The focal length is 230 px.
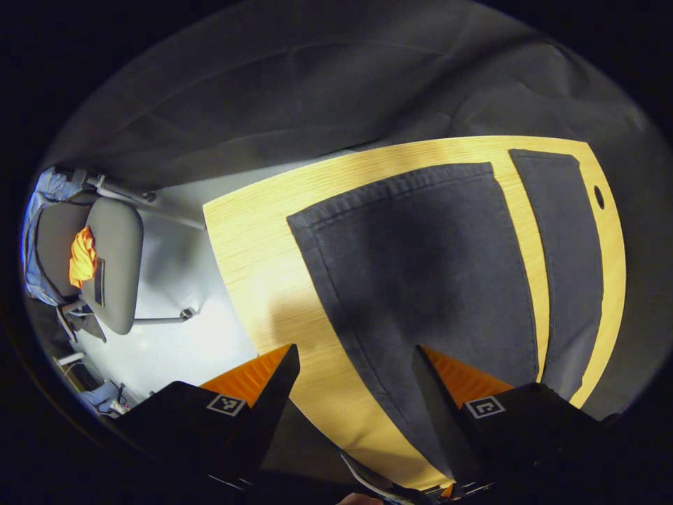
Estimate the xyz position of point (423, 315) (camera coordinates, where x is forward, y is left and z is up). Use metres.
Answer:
(0.185, -0.078, -0.066)

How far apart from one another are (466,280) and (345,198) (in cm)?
14.4

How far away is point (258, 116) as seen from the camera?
56.5cm

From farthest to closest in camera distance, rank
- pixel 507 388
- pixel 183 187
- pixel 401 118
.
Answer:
pixel 183 187 → pixel 401 118 → pixel 507 388

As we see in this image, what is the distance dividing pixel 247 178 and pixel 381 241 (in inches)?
43.18

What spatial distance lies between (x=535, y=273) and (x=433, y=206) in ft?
0.616

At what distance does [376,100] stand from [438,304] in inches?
27.45

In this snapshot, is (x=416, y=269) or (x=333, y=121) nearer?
(x=416, y=269)

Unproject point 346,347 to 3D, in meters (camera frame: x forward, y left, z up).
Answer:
(0.183, -0.007, -0.096)

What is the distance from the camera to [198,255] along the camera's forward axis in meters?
1.046

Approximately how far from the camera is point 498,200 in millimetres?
194

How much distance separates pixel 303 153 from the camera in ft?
3.044

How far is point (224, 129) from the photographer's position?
23.38 inches

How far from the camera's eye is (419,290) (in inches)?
7.35

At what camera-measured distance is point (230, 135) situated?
0.648 metres

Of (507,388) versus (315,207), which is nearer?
(507,388)

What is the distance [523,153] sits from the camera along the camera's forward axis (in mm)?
204

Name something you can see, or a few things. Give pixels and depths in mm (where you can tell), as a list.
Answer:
- bench (260, 252): 187 mm
- jeans (428, 280): 188 mm
- chair (113, 273)
